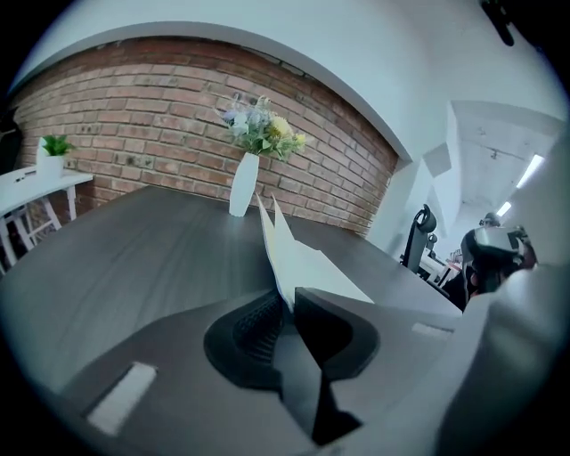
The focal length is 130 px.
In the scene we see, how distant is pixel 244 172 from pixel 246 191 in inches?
2.44

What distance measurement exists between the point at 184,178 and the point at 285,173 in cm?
42.7

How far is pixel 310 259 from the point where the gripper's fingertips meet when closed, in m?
0.21

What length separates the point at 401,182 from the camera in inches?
31.15

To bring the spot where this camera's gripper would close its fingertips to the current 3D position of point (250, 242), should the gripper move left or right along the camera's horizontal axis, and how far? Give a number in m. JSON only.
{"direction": "left", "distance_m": 0.094}

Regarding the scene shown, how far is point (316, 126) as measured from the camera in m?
0.54

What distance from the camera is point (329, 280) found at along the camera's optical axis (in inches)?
9.73

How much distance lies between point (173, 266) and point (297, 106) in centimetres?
69.9

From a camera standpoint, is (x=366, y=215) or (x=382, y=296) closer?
(x=382, y=296)

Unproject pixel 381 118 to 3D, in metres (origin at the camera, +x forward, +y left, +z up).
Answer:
(0.485, -0.480, 0.544)

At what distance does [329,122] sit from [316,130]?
0.09 metres

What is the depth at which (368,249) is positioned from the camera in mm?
593

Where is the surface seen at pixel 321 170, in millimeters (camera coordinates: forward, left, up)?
(641, -179, 283)

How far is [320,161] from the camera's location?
0.62 meters

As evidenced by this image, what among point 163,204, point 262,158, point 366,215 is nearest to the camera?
point 163,204

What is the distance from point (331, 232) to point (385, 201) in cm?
63.3

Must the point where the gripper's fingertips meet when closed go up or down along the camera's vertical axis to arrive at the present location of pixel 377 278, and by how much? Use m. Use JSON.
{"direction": "down", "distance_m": 0.104}

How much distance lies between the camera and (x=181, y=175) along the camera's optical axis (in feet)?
1.42

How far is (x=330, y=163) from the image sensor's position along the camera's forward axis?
641mm

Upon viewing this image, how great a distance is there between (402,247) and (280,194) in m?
1.10

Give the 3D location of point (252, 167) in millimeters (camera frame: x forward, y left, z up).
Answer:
(389, 105, 181)

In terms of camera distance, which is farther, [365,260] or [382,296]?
[365,260]

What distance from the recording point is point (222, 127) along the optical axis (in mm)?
421

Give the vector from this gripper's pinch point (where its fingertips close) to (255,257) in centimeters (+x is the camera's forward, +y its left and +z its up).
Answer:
(15.7, 7.2, -1.1)

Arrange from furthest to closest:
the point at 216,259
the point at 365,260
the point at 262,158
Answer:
the point at 262,158, the point at 365,260, the point at 216,259

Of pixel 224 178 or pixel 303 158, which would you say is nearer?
pixel 224 178

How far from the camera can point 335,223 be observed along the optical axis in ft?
2.68
